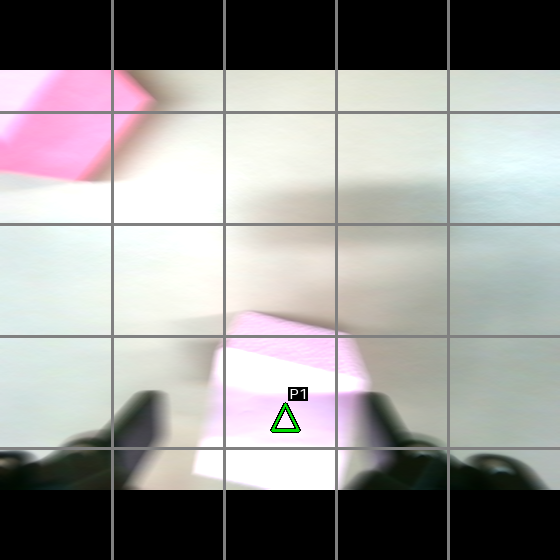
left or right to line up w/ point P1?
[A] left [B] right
[B]
